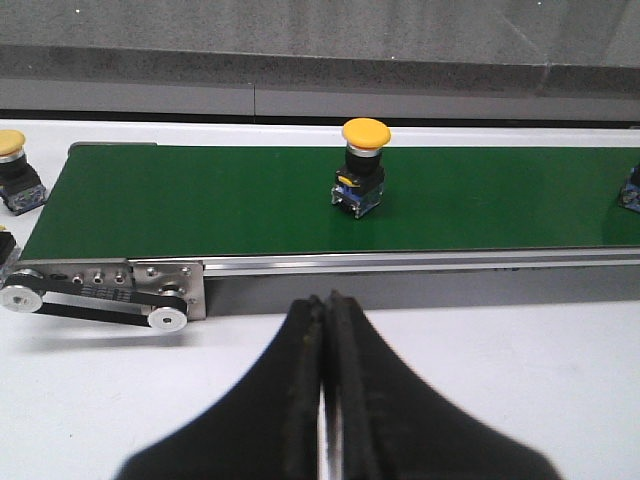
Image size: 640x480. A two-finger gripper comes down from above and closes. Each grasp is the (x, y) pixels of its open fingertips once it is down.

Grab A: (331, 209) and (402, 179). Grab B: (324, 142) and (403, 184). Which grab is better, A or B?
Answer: B

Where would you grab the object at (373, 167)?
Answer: [[326, 159], [398, 169]]

